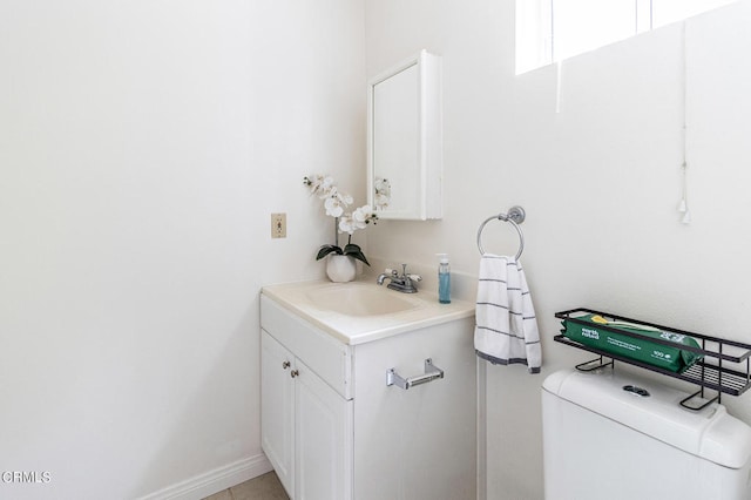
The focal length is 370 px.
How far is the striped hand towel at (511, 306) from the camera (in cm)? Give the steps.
Opposite edges: (507, 256), (507, 364)
Real size ≈ 33.9 cm
Apparent size = 364 − 256 = 108 px
Depth = focal length × real size / apparent size = 370 × 33.9 / 108 = 116.1 cm
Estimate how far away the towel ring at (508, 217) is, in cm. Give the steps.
Opposite edges: (514, 205), (514, 260)
Real size ≈ 18.2 cm
Apparent size = 260 − 205 = 55 px
Depth = focal length × real size / apparent size = 370 × 18.2 / 55 = 122.4 cm
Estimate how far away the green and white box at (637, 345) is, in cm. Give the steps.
Opposite edges: (561, 324), (700, 358)
Real size ≈ 31.9 cm
Apparent size = √((700 − 561)² + (358 − 324)²) = 143 px
Depth = focal length × real size / apparent size = 370 × 31.9 / 143 = 82.5 cm
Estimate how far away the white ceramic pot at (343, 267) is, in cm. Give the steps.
Opposite edges: (325, 268), (357, 268)
Real size ≈ 15.4 cm
Apparent size = 357 − 325 = 32 px
Depth = focal length × real size / apparent size = 370 × 15.4 / 32 = 178.1 cm
